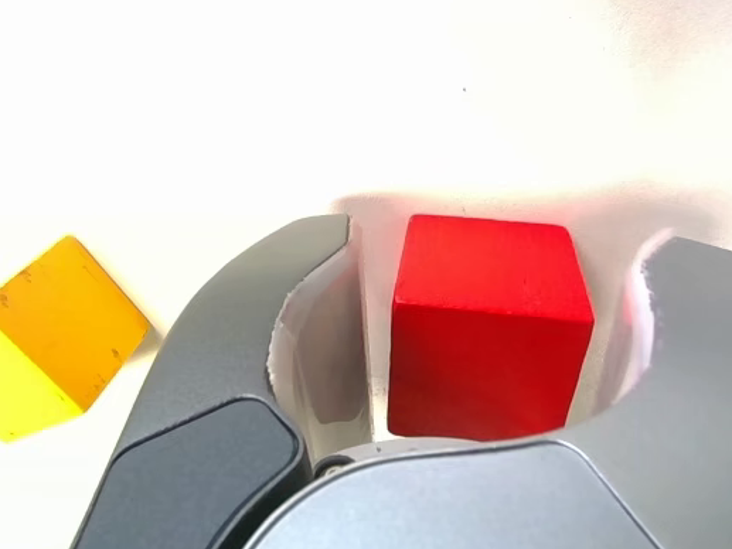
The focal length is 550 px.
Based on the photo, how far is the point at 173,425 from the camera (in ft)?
0.235

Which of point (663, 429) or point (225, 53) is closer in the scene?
point (663, 429)

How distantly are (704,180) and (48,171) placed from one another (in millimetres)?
175

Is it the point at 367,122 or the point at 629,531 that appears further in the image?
the point at 367,122

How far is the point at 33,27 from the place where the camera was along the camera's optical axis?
13.7 centimetres

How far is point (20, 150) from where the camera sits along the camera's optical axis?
15.7 centimetres

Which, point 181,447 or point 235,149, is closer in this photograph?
point 181,447

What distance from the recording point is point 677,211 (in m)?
0.135

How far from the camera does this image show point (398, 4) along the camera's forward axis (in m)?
0.120

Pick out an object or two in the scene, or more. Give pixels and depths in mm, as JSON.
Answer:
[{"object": "red cube", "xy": [489, 323], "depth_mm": 113}]

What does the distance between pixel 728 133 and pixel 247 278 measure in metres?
0.110

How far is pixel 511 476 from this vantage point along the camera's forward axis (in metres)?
0.057

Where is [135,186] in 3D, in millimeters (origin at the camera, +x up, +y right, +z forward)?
(25, -66, 157)

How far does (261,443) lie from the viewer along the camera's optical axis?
0.068m

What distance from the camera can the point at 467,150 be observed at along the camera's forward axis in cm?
13.5

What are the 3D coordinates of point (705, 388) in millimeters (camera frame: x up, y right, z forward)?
(-14, 40, 66)

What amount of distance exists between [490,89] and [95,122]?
104 mm

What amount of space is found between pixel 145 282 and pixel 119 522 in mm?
124
